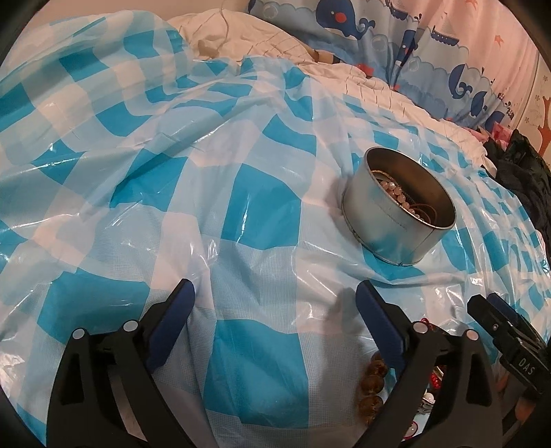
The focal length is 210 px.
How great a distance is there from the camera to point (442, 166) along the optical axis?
0.303m

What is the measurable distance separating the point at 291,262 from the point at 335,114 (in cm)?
23.5

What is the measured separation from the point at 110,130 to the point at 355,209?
24.6 centimetres

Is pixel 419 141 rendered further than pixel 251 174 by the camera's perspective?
Yes

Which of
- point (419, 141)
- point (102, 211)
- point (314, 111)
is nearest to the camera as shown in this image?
point (102, 211)

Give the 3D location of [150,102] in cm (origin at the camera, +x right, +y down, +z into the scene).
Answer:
(-17.5, -17.1, 22.5)

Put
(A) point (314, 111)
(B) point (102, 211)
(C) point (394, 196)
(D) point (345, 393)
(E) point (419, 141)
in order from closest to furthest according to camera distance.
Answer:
(D) point (345, 393)
(B) point (102, 211)
(C) point (394, 196)
(A) point (314, 111)
(E) point (419, 141)

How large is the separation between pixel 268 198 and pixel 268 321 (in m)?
0.080

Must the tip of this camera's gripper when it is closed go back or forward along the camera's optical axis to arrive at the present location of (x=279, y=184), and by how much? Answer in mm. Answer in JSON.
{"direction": "forward", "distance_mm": 23}

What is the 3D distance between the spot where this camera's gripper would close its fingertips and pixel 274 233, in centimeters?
2.9

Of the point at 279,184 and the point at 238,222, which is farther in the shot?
the point at 279,184

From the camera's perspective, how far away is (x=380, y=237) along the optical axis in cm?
14.3

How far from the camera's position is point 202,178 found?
143 millimetres

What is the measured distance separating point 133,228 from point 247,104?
0.505ft

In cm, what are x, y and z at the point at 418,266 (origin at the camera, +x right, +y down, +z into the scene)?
(12.5, 3.6, 15.1)

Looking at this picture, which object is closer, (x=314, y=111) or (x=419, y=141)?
(x=314, y=111)

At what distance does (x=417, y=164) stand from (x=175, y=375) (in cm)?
24.9

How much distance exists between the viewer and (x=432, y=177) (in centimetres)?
16.4

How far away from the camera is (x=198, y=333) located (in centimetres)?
8.7

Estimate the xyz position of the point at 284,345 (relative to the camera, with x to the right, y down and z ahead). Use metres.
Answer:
(0.005, 0.060, 0.093)

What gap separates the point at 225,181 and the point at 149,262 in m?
0.074

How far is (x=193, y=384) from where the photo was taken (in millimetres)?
69

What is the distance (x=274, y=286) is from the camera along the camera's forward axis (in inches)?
4.50

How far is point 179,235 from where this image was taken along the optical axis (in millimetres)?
118

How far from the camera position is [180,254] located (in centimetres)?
11.2

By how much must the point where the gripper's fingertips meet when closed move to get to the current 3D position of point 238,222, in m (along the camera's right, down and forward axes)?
(-0.022, -0.036, 0.002)

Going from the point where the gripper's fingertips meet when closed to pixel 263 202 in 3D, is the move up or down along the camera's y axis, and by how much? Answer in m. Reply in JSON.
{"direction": "up", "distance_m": 0.050}
